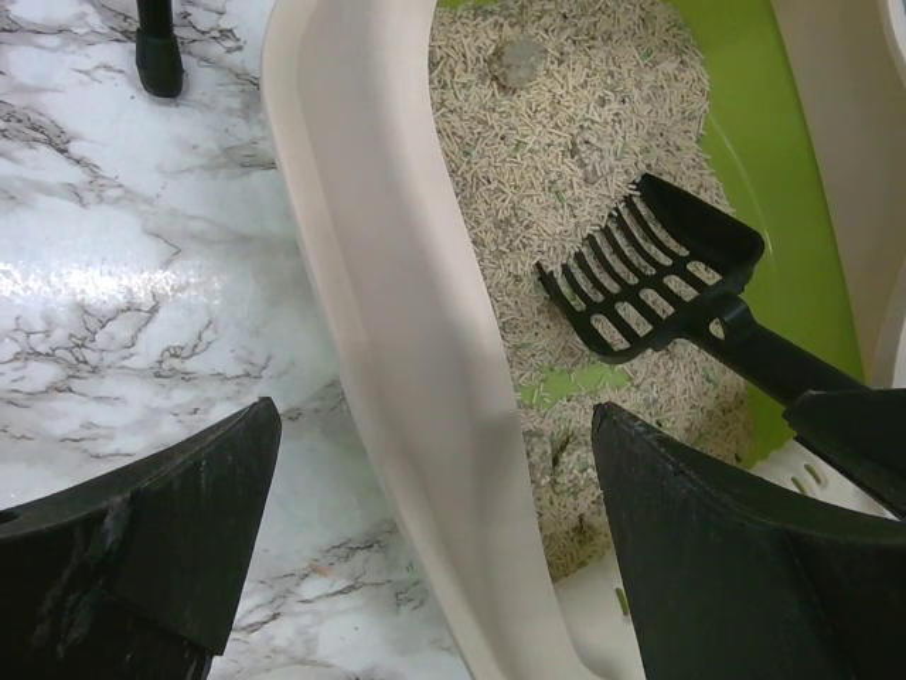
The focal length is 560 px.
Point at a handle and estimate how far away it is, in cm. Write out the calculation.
Location: (775, 364)
Edges: (757, 386), (788, 341)
Span in the image = sqrt((788 - 757)^2 + (386 - 341)^2) = 55 px
True span: about 2.2 cm
Depth = focal length * true span / span in the image = 560 * 2.2 / 55 = 22.4 cm
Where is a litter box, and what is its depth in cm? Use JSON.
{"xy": [398, 284], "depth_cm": 17.6}
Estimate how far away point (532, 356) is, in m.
0.319
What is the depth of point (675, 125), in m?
0.338
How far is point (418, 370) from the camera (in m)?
0.184
